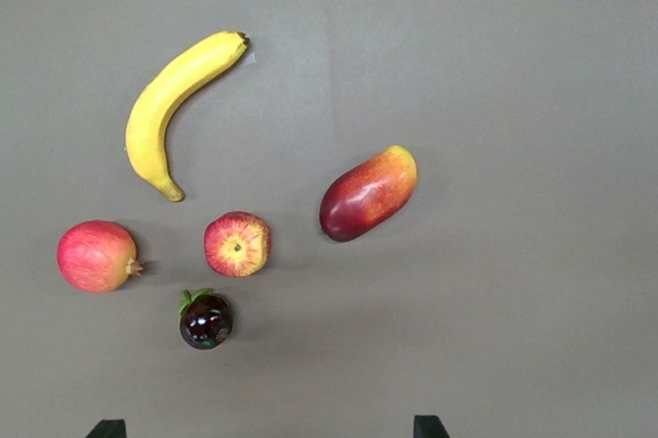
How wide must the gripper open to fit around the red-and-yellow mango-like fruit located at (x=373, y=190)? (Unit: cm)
6.3 cm
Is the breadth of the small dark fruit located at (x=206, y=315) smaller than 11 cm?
yes
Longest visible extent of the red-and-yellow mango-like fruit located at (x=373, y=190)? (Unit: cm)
around 11.6 cm
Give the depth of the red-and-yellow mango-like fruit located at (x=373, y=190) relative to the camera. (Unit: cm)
Approximately 49.4 cm.
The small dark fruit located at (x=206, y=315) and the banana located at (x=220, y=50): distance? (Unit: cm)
I get 27.3 cm.
